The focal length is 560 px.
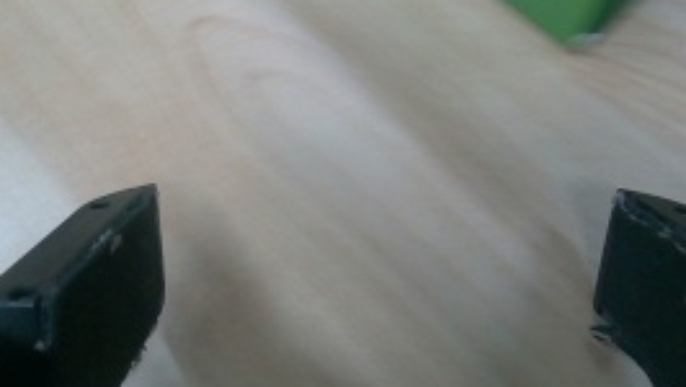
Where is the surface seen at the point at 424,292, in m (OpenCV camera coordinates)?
(0.015, 0.019, 0.107)

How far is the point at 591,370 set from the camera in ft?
0.335

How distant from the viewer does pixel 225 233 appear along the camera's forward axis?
0.368 feet

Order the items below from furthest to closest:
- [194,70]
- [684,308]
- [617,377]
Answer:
1. [194,70]
2. [617,377]
3. [684,308]

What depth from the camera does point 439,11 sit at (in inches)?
5.03

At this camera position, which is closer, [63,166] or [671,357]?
[671,357]

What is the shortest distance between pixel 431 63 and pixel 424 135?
0.017 meters

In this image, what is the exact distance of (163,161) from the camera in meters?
0.118

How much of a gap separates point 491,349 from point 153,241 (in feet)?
0.206

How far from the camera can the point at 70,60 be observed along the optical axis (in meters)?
0.126

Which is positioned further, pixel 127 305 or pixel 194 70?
pixel 194 70

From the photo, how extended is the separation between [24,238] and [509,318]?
3.85 inches

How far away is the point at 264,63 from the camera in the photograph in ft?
0.408

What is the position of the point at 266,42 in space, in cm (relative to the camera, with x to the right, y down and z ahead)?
(-1.7, -3.4, 12.6)

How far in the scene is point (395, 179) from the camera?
0.377 feet

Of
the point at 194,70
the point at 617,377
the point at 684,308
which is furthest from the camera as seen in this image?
the point at 194,70

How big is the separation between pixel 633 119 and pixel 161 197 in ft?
0.325

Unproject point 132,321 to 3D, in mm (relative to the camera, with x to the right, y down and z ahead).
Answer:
(-31, 19, 81)

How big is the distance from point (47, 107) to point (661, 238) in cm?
12.1

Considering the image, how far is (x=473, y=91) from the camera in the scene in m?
0.121

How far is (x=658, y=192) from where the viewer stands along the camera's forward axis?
11.3 cm

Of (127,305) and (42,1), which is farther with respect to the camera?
(42,1)

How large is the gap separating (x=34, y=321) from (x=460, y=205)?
3.10 inches
